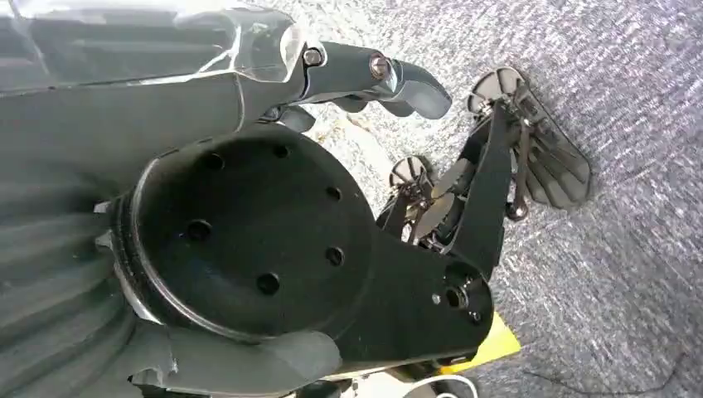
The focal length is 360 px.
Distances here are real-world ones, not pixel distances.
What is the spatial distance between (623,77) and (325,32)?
63.7 cm

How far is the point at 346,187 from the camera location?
18.5 cm

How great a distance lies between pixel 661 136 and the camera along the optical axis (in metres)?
0.470

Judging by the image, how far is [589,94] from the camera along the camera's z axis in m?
0.514

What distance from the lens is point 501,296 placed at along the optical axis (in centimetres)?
70.0

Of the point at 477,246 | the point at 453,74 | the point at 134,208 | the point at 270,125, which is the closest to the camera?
the point at 134,208

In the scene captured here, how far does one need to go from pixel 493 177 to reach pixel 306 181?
28.4 centimetres

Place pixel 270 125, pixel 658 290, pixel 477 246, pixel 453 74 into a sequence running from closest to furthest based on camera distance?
pixel 270 125 → pixel 477 246 → pixel 658 290 → pixel 453 74

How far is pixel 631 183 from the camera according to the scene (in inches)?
19.90

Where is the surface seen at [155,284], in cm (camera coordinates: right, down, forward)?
(-7.0, 2.9, 12.3)

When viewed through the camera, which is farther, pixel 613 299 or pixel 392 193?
pixel 392 193

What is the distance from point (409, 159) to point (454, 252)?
1.580 ft

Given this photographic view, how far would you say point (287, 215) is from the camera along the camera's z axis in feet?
0.514

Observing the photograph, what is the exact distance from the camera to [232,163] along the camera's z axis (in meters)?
0.156

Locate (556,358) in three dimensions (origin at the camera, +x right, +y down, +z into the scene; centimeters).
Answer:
(37.1, 29.4, 65.4)

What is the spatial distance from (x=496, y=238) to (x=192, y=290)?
0.291 metres

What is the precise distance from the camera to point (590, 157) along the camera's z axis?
1.747ft

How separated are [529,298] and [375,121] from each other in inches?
19.53

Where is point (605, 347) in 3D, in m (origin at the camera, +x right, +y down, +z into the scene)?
(0.418, 0.248, 0.590)

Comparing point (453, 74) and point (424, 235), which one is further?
point (453, 74)

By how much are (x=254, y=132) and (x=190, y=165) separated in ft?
0.119

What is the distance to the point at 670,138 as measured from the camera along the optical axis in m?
0.465

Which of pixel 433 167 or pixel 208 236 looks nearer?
pixel 208 236
